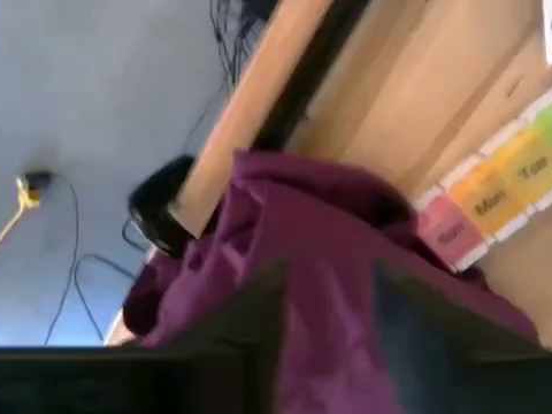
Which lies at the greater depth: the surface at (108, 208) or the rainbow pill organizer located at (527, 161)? The surface at (108, 208).
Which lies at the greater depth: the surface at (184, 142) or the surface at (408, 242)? The surface at (184, 142).
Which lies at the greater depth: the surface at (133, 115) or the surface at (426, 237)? The surface at (133, 115).
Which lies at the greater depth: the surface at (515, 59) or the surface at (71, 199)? The surface at (71, 199).
